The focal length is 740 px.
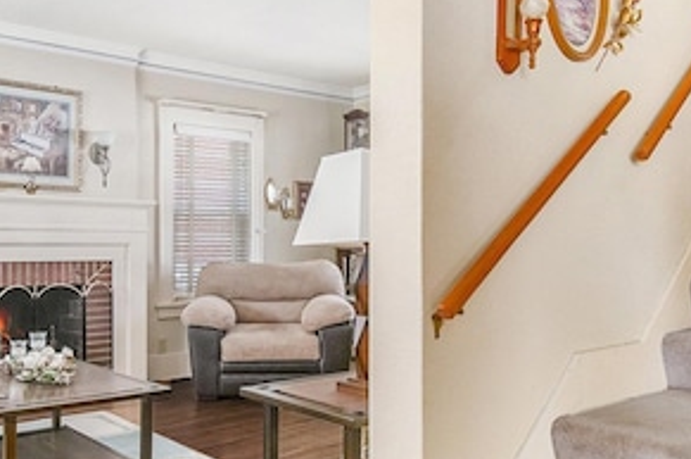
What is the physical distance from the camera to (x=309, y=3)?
4.75 metres

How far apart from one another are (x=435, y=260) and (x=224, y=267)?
4071 millimetres

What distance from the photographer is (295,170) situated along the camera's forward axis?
686cm

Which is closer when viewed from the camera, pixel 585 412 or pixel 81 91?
pixel 585 412

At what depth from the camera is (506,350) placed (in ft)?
6.74

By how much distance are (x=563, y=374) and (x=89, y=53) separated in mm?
4456

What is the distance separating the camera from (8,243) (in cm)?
498

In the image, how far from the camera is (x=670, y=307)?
2665mm

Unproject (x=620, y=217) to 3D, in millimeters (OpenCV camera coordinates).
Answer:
(893, -37, 2477)

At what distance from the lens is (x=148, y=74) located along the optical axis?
5883 mm

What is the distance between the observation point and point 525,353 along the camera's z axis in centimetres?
212

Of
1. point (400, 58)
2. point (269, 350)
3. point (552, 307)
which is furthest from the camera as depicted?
point (269, 350)

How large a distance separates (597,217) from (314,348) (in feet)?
10.3

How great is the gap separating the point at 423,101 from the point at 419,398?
0.72 meters

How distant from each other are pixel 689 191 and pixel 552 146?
93 centimetres

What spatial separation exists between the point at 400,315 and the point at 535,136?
688mm

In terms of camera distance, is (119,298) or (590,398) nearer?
(590,398)

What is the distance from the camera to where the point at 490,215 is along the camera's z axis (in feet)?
6.58

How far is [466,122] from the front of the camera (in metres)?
1.93

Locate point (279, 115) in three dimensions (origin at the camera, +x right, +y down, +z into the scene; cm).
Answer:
(-62, -103, 673)

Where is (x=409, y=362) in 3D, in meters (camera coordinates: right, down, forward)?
(0.15, 0.33, 1.83)

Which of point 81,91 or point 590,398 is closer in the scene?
point 590,398

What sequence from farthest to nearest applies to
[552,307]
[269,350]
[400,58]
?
[269,350], [552,307], [400,58]
